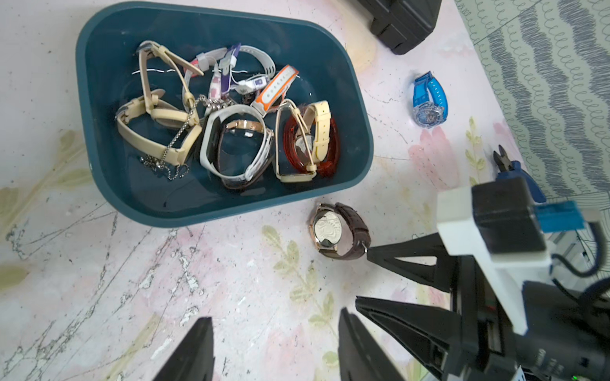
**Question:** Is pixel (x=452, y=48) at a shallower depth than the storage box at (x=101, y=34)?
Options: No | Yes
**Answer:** No

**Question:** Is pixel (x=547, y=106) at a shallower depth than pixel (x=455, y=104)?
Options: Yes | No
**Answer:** No

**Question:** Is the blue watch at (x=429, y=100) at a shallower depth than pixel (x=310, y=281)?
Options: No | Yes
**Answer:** No

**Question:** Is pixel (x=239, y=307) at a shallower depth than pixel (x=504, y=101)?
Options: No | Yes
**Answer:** Yes

